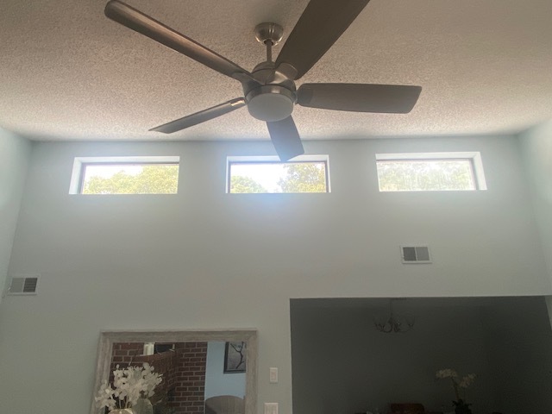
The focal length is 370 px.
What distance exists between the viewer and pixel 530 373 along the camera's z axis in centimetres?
432

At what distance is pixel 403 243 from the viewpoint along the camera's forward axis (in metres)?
3.18

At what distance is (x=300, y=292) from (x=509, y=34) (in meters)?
2.22

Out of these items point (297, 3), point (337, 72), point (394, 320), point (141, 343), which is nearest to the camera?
point (297, 3)

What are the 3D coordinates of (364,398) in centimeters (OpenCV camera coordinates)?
(117, 254, 497)

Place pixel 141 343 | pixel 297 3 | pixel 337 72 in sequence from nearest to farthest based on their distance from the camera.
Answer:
pixel 297 3 < pixel 337 72 < pixel 141 343

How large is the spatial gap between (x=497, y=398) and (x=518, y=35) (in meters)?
4.74

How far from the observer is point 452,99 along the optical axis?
2.75 metres

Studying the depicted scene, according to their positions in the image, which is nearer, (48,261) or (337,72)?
(337,72)

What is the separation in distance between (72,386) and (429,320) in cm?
444

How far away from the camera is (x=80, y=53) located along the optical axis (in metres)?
2.18

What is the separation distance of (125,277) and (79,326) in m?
0.50

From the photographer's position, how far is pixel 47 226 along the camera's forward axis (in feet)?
10.6

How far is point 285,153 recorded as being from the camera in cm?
243

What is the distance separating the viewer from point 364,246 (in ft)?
10.4

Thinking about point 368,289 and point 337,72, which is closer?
point 337,72

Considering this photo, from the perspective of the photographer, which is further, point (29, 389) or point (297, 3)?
point (29, 389)

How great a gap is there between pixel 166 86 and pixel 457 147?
259 cm

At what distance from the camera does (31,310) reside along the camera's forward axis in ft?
9.84

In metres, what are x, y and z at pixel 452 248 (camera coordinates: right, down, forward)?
(1.49, 0.35, 3.17)

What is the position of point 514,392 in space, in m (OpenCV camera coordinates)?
(2.94, 2.28, 4.61)

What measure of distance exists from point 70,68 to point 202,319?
78.6 inches

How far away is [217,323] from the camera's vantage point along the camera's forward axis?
297 cm
